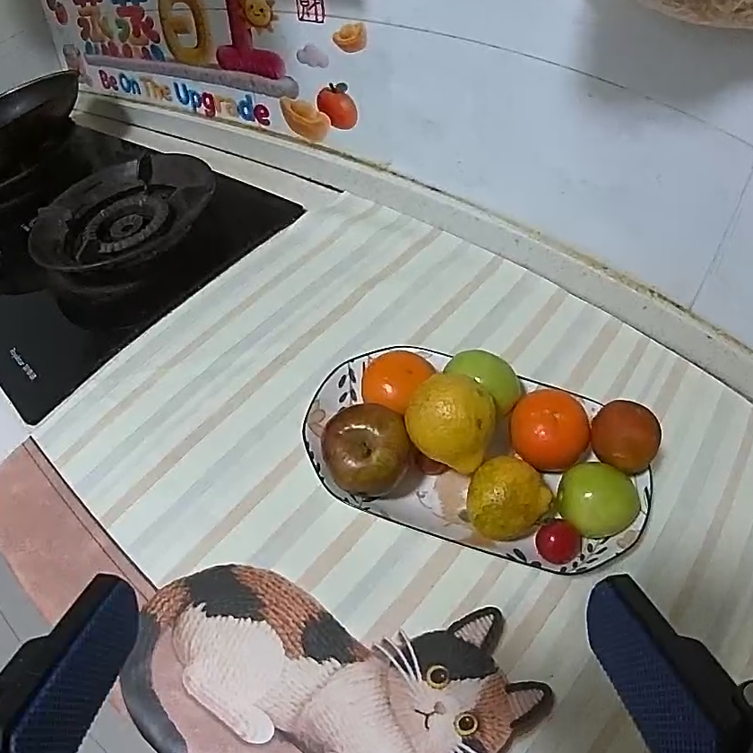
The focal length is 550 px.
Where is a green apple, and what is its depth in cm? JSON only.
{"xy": [597, 497], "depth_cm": 35.0}
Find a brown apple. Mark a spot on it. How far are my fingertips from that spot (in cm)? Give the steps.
Where the fingertips would meet: pixel (358, 560), depth ≈ 13.1 cm
Brown apple: pixel (363, 441), depth ≈ 37.1 cm
Forward = object depth - fingertip depth = 37.1 - 13.1 = 24.0 cm
Right of the fingertips ≈ 0.3 cm
Down from the fingertips ≈ -1.8 cm
Total distance = √(forward² + right² + down²) = √(24.0² + 0.3² + (-1.8)²) = 24.1 cm
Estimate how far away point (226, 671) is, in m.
0.34
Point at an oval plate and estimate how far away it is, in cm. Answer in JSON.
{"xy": [423, 502], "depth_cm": 40.6}
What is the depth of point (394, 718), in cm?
32.5
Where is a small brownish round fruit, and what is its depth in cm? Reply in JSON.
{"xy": [622, 428], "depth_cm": 36.1}
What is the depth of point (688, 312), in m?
0.46
